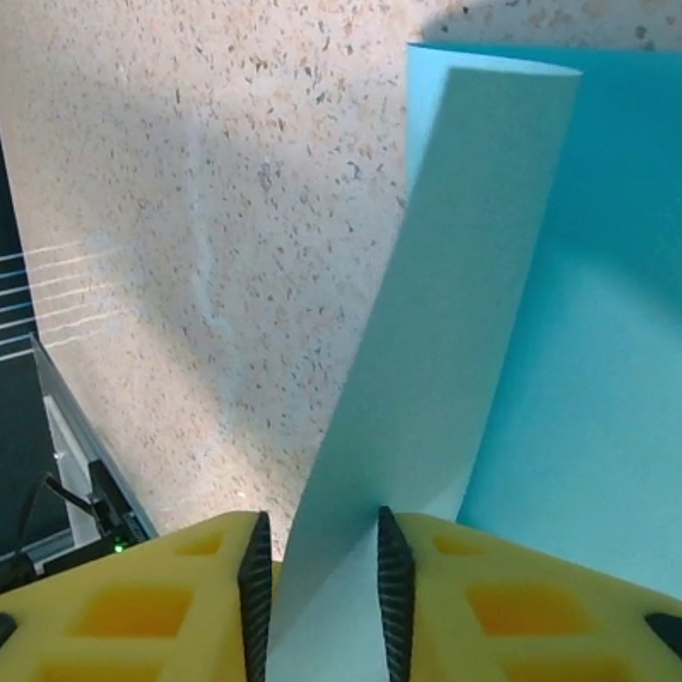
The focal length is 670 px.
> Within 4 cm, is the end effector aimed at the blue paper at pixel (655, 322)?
no
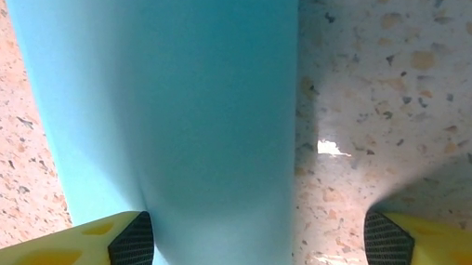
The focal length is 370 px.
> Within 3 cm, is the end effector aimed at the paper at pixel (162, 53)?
no
